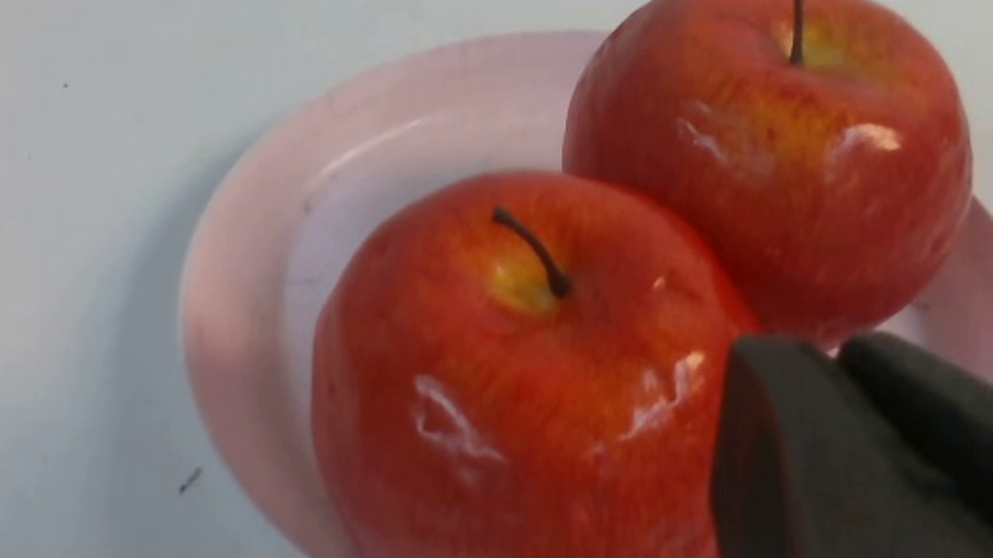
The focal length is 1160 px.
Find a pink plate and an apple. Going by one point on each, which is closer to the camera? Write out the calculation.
Pink plate: pixel (439, 116), depth ≈ 32.1 cm
Apple: pixel (768, 102), depth ≈ 21.1 cm
Comparison: 21.1 < 32.1
Closer to the camera: apple
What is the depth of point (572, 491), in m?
0.167
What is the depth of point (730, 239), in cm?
21.1
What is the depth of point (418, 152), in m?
0.314
